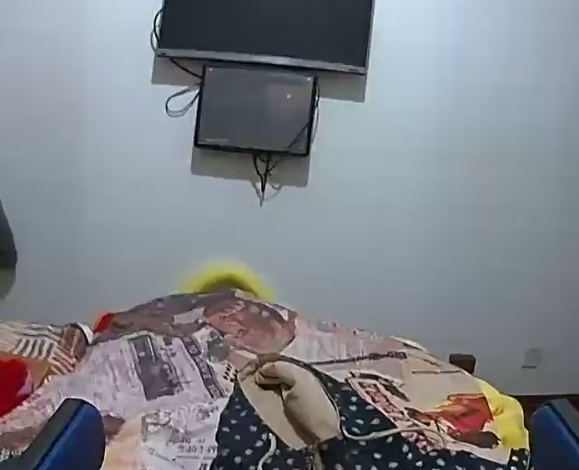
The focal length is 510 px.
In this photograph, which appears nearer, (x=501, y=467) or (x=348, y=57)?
(x=501, y=467)

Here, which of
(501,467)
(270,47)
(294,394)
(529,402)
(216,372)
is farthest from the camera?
(529,402)

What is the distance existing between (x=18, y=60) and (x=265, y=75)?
3.286 ft

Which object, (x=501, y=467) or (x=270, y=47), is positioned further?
(x=270, y=47)

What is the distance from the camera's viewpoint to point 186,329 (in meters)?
1.026

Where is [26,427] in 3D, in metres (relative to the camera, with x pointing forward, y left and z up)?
(0.593, 0.362, -0.256)

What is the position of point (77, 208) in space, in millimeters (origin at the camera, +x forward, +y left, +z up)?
(1834, 811, 105)

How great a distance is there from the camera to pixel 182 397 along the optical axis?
837 mm

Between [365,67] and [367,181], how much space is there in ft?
1.364

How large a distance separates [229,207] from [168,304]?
31.45 inches

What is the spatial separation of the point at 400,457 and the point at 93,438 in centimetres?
58.6

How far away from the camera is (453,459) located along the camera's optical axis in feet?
1.956

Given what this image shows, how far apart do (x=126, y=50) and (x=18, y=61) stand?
46.3cm

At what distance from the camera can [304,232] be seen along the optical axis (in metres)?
1.881

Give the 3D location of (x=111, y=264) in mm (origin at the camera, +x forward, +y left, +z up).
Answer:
(1870, 681, -108)

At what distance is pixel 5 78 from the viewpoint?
174.8 centimetres

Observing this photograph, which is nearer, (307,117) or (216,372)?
(216,372)

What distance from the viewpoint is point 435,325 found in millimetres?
1946

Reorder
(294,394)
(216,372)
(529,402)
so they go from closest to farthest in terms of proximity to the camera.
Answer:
1. (294,394)
2. (216,372)
3. (529,402)

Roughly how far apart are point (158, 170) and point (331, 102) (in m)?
0.676

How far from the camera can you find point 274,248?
74.27 inches

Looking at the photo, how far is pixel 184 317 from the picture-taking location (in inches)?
42.04

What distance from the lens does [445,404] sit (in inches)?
31.93
